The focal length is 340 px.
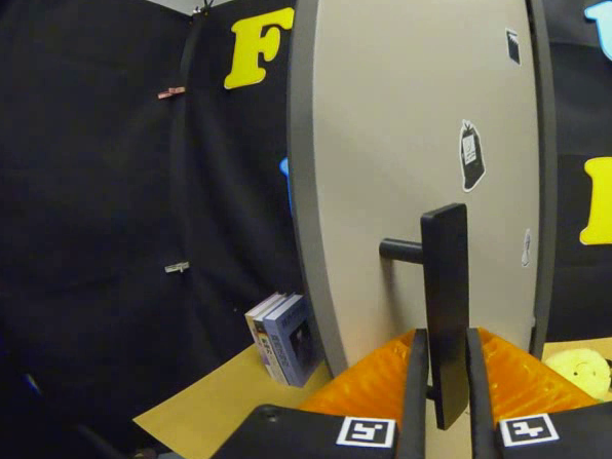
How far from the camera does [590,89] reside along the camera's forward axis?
1.907ft

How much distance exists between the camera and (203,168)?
3.559 ft

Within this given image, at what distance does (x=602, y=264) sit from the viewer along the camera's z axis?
0.706m

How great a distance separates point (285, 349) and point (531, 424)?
71.5cm

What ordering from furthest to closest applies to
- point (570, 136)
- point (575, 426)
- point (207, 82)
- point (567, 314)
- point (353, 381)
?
1. point (207, 82)
2. point (567, 314)
3. point (570, 136)
4. point (353, 381)
5. point (575, 426)

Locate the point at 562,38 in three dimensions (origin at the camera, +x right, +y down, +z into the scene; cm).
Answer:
(64.3, -61.0, 57.3)

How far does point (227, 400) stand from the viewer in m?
0.724

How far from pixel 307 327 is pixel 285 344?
109mm

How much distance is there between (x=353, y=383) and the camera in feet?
0.353

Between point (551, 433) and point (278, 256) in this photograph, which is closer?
point (551, 433)

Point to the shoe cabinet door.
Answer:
(408,145)

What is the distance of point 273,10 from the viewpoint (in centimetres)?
87.3

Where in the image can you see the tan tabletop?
[204,417]

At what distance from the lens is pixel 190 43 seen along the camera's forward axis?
1.034 meters

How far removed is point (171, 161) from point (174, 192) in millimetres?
114

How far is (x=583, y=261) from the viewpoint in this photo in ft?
2.408

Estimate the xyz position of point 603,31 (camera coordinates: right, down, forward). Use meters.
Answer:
(0.757, -0.644, 0.493)

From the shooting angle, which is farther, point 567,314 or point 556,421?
point 567,314
